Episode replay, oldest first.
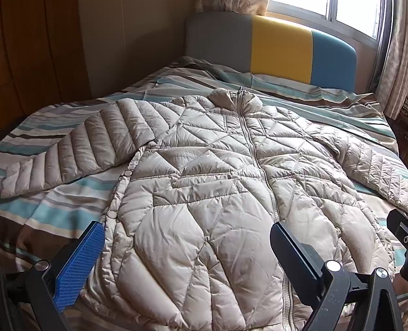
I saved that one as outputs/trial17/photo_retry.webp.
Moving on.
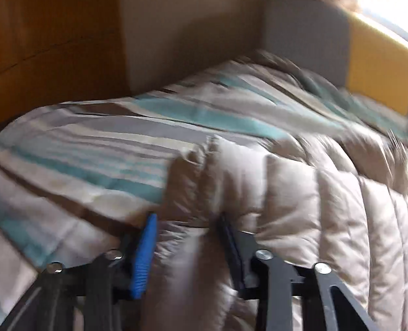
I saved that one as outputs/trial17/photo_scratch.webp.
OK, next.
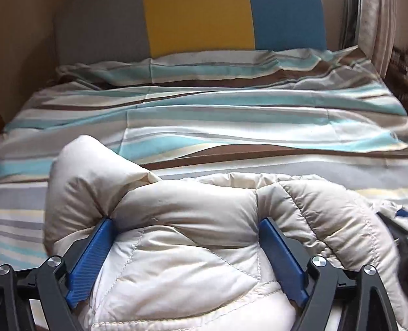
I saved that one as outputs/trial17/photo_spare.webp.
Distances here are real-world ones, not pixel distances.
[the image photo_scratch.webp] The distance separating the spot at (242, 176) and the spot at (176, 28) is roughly 1225 millimeters.
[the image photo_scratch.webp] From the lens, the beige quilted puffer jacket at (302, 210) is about 119 millimeters away.
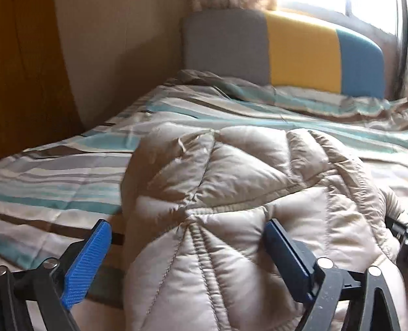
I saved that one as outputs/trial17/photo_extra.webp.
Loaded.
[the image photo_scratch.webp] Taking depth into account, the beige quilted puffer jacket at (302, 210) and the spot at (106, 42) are 1405 millimeters apart.
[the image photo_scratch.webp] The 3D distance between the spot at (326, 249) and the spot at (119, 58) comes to 1526 millimeters.
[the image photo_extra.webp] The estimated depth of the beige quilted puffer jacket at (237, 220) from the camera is 119 millimeters.
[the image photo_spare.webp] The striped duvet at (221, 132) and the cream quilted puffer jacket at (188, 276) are 289 millimeters apart.
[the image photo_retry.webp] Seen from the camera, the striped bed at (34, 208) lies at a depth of 294 millimeters.
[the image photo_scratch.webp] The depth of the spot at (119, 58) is 1205 millimeters.
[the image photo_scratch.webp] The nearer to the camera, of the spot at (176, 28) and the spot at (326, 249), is the spot at (326, 249).
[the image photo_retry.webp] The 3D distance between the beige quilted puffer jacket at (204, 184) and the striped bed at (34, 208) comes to 344 millimeters.
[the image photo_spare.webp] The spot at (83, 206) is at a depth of 99 millimeters.
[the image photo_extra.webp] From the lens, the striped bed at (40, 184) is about 316 millimeters away.
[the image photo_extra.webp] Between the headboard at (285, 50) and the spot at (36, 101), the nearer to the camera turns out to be the headboard at (285, 50).
